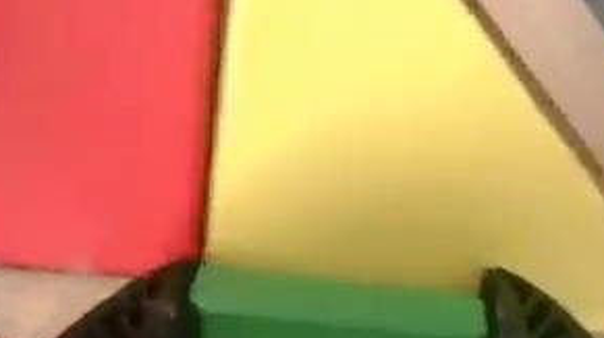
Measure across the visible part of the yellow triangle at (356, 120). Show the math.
Physical size ≈ 4.2 cm
Opposite edges: (207, 228), (482, 30)
Size in the image = √((482 - 207)² + (228 - 30)²) = 339 px
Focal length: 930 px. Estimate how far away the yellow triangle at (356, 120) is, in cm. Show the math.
Depth = focal length × physical size / size in the image = 930 × 4.2 / 339 = 11.5 cm
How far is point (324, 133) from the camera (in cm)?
11.4
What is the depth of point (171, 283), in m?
0.112
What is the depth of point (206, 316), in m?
0.110
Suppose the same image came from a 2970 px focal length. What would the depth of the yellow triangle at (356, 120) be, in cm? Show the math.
Depth = focal length × physical size / size in the image = 2970 × 4.2 / 339 = 36.8 cm
